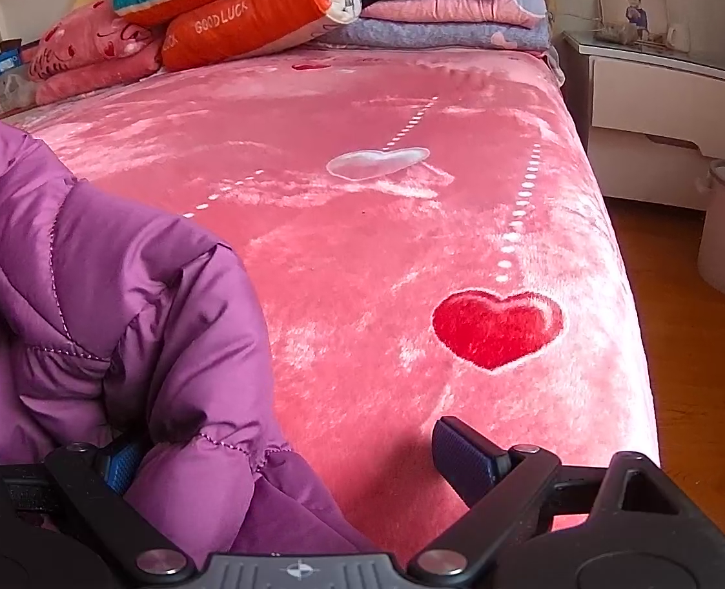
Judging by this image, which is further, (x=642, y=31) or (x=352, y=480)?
(x=642, y=31)

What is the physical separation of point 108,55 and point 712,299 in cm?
175.0

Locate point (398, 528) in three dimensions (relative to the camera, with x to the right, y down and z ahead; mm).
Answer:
(12, 71, 137)

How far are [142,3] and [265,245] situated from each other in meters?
1.191

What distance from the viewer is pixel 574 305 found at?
229 millimetres

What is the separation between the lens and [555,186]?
1.176 ft

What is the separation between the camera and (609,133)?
109.1 centimetres

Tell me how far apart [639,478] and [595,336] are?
14.6cm

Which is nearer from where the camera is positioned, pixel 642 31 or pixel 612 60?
pixel 612 60

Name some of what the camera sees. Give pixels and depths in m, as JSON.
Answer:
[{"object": "red heart", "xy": [495, 326], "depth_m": 0.215}, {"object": "purple puffer jacket", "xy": [72, 298], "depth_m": 0.130}]

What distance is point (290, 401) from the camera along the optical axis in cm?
18.4

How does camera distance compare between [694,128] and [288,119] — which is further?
[694,128]

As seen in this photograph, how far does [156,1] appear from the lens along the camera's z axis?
40.49 inches

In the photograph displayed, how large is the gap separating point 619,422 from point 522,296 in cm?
8.1

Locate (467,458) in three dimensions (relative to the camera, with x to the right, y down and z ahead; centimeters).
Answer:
(2.6, 3.9, 11.1)

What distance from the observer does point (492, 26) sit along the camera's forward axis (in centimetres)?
98.5

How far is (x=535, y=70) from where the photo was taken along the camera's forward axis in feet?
2.823

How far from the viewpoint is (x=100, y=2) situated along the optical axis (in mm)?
1210
